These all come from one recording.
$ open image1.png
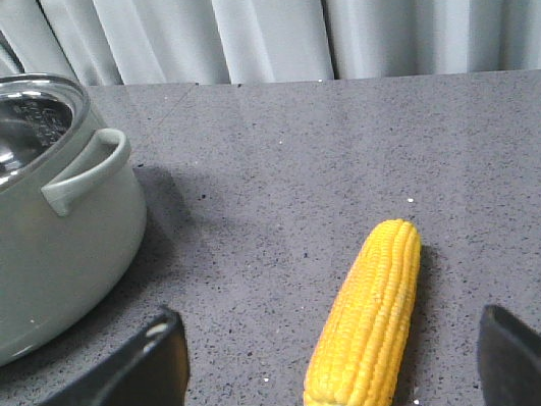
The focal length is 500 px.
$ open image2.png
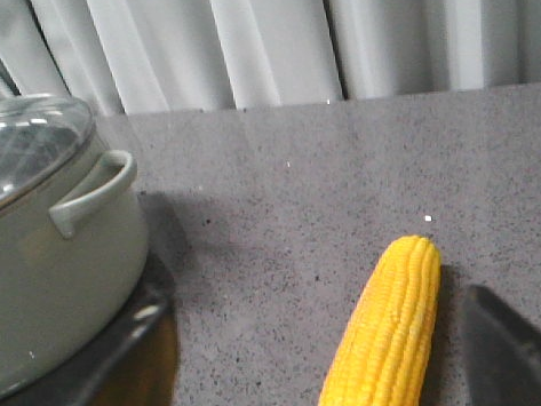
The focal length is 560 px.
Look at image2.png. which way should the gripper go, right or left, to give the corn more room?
left
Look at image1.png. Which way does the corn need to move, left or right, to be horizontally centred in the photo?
left
